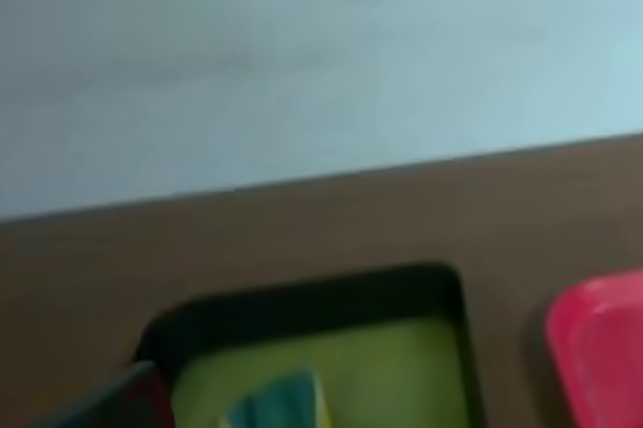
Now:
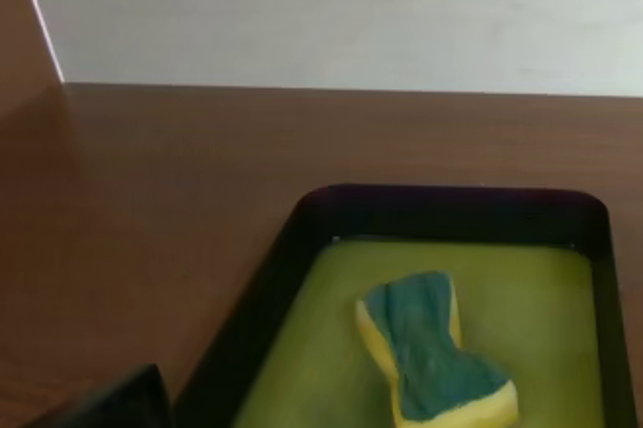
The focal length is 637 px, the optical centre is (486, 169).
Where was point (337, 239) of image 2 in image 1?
[196, 357]
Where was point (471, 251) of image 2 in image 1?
[338, 339]
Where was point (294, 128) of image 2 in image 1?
[148, 243]
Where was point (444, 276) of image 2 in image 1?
[307, 373]
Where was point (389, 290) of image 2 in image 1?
[251, 401]
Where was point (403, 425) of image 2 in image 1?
out of view
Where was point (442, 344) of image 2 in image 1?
out of view
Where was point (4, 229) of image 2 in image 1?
out of view
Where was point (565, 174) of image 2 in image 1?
[427, 243]
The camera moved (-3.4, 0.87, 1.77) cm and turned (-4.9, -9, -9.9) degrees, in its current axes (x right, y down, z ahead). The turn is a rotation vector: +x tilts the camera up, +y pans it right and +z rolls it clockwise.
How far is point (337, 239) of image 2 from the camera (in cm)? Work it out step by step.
Same point in image 1: (196, 357)
Lens distortion: small
Without the rotation = (196, 357) rotated by (4.9, 9, 9.9) degrees = (292, 250)
Parallax in x = 292 - 337 = -45 px
Pixels from centre = 292 - 486 = -194 px
Depth = (focal length * move right - pixels from centre * move ahead) / parallax = (637 * (-3.4) - (-194) * 1.77) / (-45) = (-2165.8 - (-343.38)) / (-45) = -1822.42 / (-45) = 40.5 cm
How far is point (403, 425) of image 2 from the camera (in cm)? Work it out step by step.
Same point in image 1: out of view, so can't triangulate
Estimated depth ~ 26.4 cm
